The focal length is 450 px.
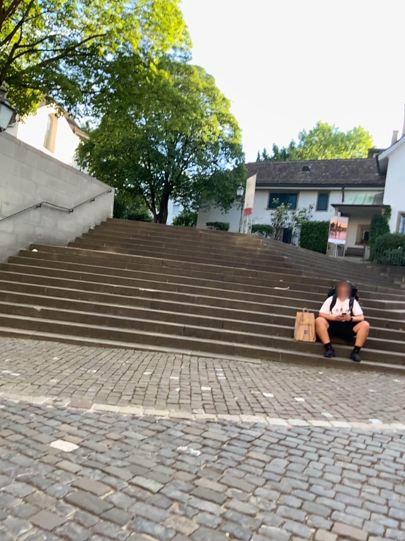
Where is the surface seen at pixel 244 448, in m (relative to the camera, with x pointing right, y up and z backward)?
(0.31, -1.33, -3.23)

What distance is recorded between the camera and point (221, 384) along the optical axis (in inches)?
190

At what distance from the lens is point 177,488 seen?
2.52 metres

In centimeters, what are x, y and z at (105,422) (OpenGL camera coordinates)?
(-75, -123, -347)

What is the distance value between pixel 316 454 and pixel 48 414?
2.07m

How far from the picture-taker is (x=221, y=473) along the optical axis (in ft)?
9.10

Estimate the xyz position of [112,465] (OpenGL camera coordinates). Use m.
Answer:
(-0.56, -1.24, -2.75)

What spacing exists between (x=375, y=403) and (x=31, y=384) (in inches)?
136

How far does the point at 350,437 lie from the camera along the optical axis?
144 inches

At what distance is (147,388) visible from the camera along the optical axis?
445 cm

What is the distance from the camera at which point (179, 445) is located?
3168 millimetres

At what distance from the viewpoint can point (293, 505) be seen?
246 cm

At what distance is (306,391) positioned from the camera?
4.88 m

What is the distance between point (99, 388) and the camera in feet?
14.1
